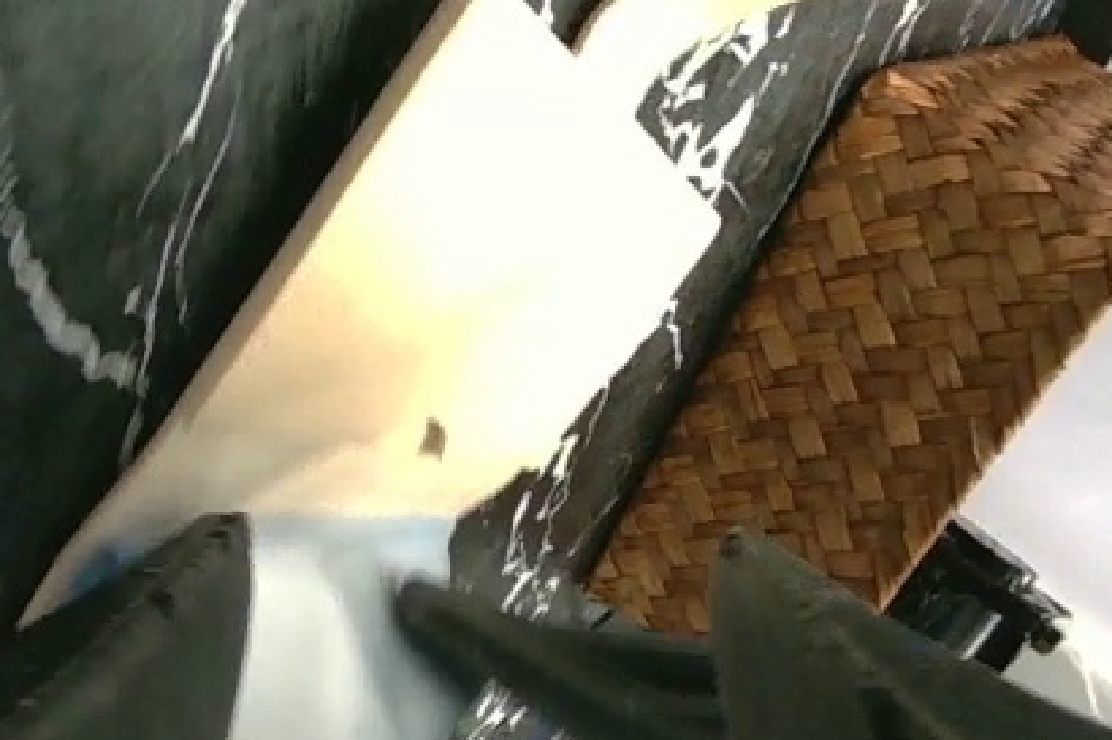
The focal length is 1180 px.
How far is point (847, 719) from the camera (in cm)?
9.6
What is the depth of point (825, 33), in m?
0.248
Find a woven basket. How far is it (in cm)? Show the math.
Position in the image: (1004, 172)
Edges: (757, 270), (1018, 425)
Size in the image = √((1018 - 757)² + (425 - 270)²) = 304 px
Physical size ≈ 7.6 cm
Distance from the camera = focal length × physical size / size in the image = 1180 × 7.6 / 304 = 29.5 cm
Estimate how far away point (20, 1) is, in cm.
9.0
